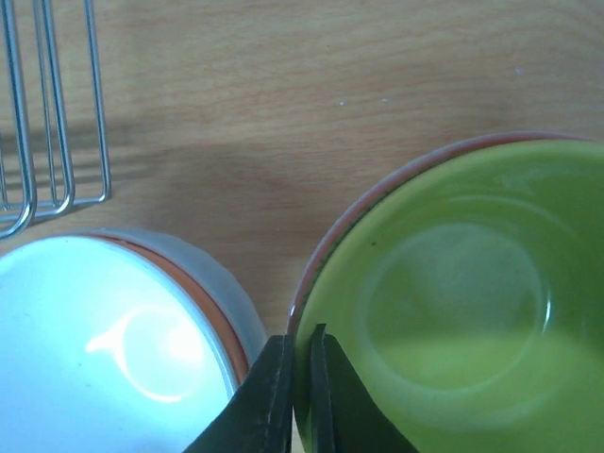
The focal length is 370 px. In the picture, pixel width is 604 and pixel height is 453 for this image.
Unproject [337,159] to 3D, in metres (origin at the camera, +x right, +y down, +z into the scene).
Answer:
(0.018, -0.031, 0.178)

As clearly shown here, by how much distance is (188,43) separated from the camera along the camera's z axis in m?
0.186

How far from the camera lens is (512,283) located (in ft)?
0.466

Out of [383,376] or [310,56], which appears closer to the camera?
[383,376]

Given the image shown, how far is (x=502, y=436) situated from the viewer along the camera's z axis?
0.132 metres

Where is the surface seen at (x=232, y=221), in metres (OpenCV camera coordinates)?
(-0.034, -0.001, 0.190)

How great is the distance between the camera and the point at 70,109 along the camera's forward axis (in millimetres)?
201

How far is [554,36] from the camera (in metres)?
0.157

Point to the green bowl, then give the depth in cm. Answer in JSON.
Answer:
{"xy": [452, 303], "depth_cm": 14.7}

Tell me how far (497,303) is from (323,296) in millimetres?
93

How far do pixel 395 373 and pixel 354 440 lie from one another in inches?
3.99

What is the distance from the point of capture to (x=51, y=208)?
8.13 inches

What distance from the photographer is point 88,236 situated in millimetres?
124

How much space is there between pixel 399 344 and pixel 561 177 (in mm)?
82

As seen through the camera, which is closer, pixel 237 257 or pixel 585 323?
pixel 585 323

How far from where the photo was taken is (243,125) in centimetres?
18.5

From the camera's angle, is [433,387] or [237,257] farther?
[237,257]

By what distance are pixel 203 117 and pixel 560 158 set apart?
154 millimetres
